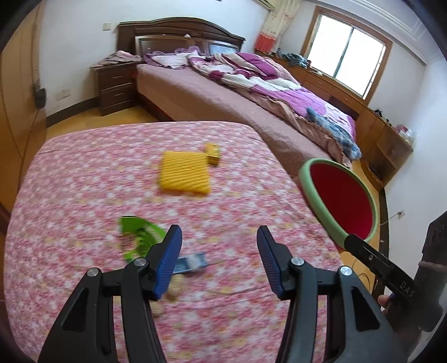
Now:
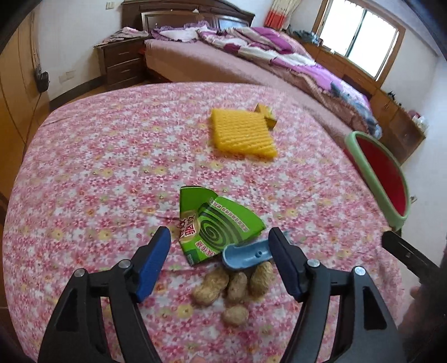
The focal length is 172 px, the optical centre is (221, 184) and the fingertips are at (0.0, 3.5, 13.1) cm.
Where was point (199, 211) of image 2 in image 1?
[137, 233]
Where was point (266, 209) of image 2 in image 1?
[190, 235]
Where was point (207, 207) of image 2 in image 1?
[144, 231]
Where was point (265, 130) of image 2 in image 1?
[205, 169]
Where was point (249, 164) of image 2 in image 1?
[185, 199]
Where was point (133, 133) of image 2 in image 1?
[105, 171]
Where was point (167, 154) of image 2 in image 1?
[125, 190]
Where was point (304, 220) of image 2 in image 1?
[225, 246]
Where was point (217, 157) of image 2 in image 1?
[160, 193]
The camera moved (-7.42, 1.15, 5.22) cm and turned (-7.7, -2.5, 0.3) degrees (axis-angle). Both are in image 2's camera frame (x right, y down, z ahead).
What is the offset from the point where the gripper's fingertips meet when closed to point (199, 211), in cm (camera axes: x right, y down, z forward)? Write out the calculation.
Same point in image 1: (137, 233)
Lens distortion: too large to triangulate
Depth ≈ 14.1 cm
Right of the camera = (x - centre x) · depth / focal length = (199 - 221) · 14.1 / 172 = -1.8 cm
Down from the camera = (y - centre y) · depth / focal length = (211 - 184) · 14.1 / 172 = 2.2 cm
Offset = (right, down, depth) - fingertips = (-1.8, 2.2, 14.1) - (0.0, 3.5, 13.1) = (-1.8, -1.3, 1.0) cm
Would the fingertips close on that exact spot? maybe
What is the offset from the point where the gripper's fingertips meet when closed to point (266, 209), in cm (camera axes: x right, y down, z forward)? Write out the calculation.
Same point in image 1: (190, 235)
Lens distortion: small
With the camera's turn undone = (190, 235) rotated by (7.7, 2.5, -0.3) degrees = (199, 211)
Parallax in x = 199 - 266 = -67 px
Pixels from centre = 199 - 221 = -22 px
Depth = (focal length · move right - pixels from centre · move ahead) / parallax = (172 · (-7.42) - (-22) · 5.22) / (-67) = (-1276.24 - (-114.84)) / (-67) = -1161.4 / (-67) = 17.3 cm
Right of the camera = (x - centre x) · depth / focal length = (266 - 221) · 17.3 / 172 = 4.5 cm
Down from the camera = (y - centre y) · depth / focal length = (209 - 184) · 17.3 / 172 = 2.5 cm
Offset = (right, down, depth) - fingertips = (4.5, 2.5, 17.3) - (0.0, 3.5, 13.1) = (4.5, -1.0, 4.2) cm
Would the fingertips close on that exact spot? no
